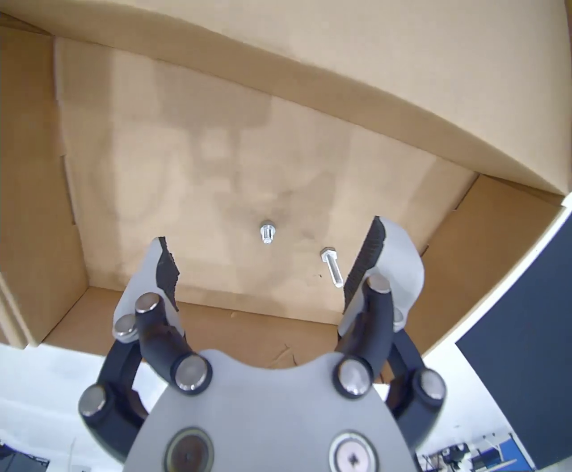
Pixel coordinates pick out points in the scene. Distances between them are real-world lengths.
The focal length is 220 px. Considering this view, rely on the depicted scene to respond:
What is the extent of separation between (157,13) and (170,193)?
0.378 ft

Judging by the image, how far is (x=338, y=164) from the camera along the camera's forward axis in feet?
0.511

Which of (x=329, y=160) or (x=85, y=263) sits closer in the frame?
(x=329, y=160)

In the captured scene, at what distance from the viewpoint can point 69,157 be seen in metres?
0.143

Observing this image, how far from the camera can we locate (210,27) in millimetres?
67

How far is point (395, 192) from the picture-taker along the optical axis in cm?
16.9

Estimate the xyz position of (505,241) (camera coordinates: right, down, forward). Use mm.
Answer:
(160, 8, 136)

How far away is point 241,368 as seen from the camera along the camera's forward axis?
0.189 feet

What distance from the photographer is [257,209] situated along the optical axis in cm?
17.3

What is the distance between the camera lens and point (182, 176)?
0.156 m

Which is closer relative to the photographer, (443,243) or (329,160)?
(329,160)

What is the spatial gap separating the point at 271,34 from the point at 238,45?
13 mm

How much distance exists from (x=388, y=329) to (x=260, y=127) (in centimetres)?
13.3

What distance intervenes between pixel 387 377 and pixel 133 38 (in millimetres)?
312

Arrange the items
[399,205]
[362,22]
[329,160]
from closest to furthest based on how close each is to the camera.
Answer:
[362,22] < [329,160] < [399,205]

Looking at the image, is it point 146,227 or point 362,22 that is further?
point 146,227

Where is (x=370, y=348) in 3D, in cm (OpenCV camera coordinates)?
(2.9, 3.7, 6.3)

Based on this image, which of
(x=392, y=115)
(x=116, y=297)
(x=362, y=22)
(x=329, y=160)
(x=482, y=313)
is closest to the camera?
(x=362, y=22)

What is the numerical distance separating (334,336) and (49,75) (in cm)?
31.7

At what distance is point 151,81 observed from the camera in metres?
0.125

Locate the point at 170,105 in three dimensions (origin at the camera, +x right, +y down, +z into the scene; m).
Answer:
(-0.066, -0.077, 0.132)

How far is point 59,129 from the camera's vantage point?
0.433ft

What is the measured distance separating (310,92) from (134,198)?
0.475 ft
